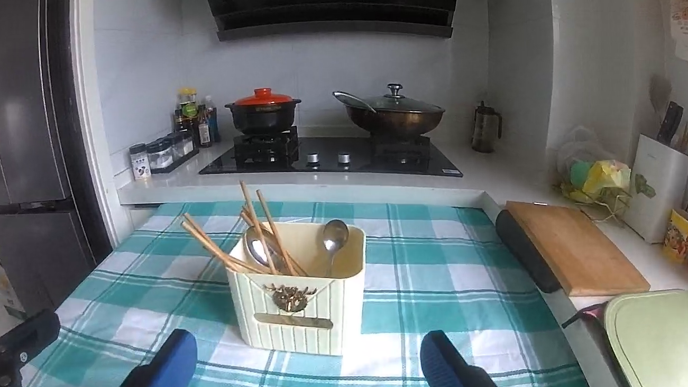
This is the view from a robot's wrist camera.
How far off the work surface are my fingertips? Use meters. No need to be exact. about 0.24m
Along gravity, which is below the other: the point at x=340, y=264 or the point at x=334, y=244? the point at x=340, y=264
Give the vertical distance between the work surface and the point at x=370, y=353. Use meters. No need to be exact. about 0.00m
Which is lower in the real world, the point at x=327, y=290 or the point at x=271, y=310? the point at x=271, y=310
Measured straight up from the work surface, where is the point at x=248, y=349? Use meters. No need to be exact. about 0.00m
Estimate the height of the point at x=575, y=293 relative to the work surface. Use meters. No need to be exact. about 0.07m
